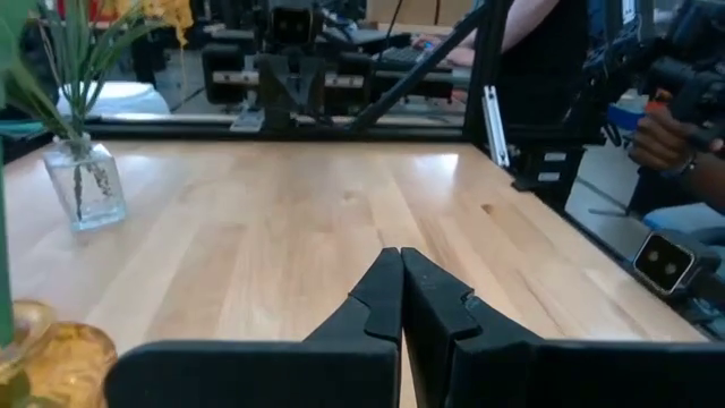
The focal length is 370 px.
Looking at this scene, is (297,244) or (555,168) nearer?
(297,244)

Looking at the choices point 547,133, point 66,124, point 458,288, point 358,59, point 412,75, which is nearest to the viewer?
point 458,288

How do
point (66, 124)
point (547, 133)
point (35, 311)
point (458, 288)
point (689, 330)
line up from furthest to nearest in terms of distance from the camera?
point (547, 133)
point (66, 124)
point (689, 330)
point (35, 311)
point (458, 288)

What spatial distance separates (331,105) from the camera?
0.451m

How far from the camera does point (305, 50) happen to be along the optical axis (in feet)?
1.378

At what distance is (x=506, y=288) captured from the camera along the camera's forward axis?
1.062ft

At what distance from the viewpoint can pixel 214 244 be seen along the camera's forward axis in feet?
1.191

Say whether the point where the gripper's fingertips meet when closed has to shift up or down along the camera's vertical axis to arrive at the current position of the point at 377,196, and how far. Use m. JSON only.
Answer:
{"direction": "up", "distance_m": 0.033}

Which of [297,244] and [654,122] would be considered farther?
[654,122]

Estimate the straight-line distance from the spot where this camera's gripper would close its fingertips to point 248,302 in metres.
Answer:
0.219

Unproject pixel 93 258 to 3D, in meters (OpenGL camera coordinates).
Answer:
(-0.247, -0.047, -0.331)

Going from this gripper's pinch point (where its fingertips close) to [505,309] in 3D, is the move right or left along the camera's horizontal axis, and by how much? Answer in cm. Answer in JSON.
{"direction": "right", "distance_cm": 10.4}

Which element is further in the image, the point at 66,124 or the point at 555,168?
the point at 555,168

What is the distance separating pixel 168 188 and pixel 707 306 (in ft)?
1.853

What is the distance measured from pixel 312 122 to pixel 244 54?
11.27 inches

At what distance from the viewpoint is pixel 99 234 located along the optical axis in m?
0.367

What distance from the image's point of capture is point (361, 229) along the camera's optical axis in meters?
0.402

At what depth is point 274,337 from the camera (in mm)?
263

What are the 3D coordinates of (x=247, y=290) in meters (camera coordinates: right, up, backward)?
(-0.098, -0.069, -0.304)

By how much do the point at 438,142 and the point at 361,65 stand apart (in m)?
0.310

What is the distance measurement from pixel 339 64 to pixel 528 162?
47.2cm

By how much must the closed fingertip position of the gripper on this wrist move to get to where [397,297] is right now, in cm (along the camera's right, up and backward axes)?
(-0.4, 0.1, 3.5)

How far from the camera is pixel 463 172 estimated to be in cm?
56.8

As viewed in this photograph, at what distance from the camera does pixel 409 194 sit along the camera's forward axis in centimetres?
48.6

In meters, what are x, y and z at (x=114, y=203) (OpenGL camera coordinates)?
(-0.267, 0.004, -0.388)

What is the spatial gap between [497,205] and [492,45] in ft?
1.048

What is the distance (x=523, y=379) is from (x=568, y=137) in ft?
2.618
